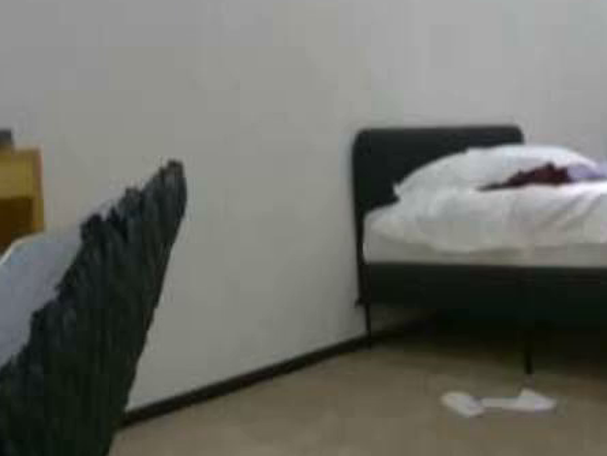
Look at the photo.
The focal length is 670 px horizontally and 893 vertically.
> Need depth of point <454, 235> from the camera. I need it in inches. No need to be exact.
about 110 in
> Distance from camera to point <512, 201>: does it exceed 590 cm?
no
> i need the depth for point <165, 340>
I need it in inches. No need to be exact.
about 105 in
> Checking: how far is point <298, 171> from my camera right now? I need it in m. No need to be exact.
about 3.07 m
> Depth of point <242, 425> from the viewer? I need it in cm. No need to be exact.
about 246 cm
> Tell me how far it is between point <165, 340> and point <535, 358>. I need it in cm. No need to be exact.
about 148 cm
